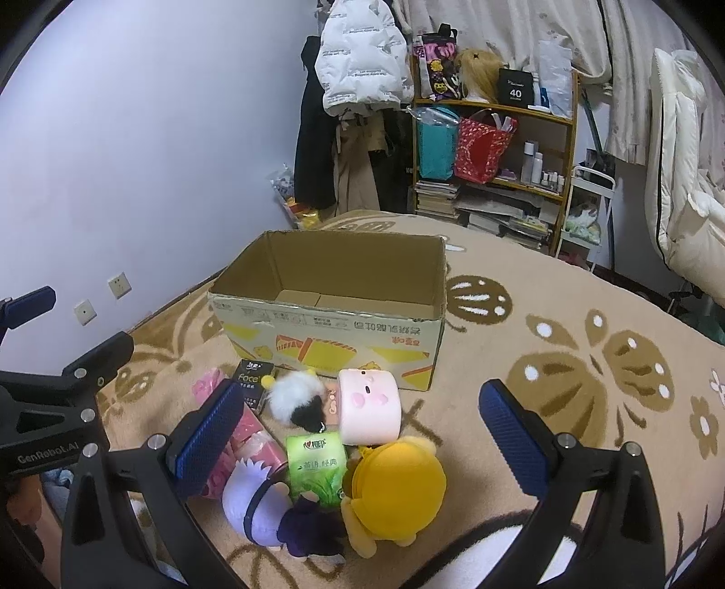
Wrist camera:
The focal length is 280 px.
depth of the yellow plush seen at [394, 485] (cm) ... 17.7
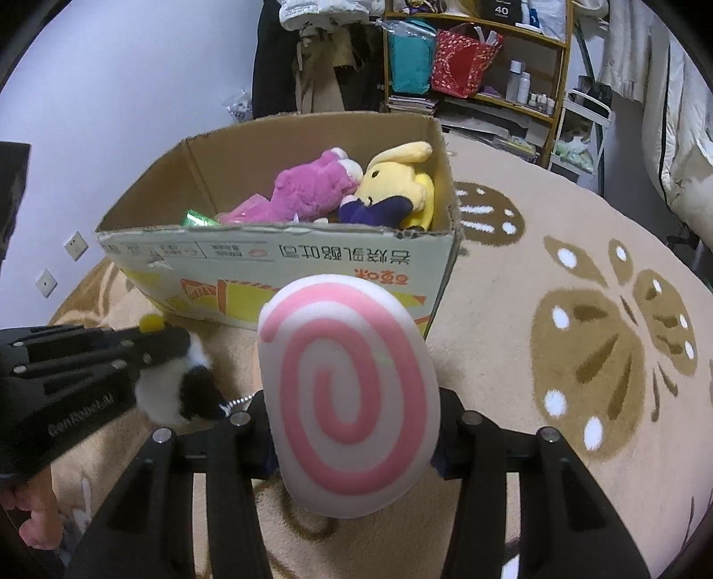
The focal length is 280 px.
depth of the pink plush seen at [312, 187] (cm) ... 18.1
